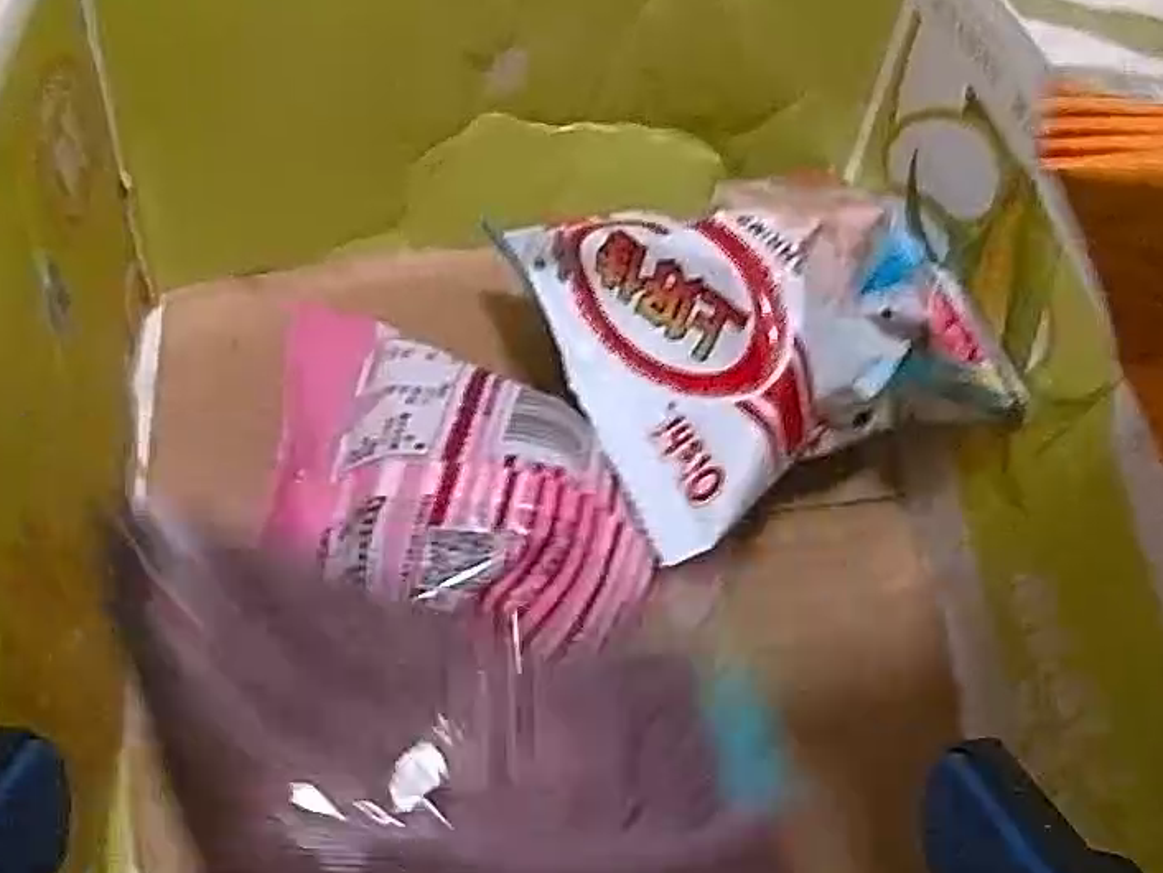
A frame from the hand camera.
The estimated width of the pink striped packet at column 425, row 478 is 5.1 centimetres.
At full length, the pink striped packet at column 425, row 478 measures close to 8.3 centimetres.
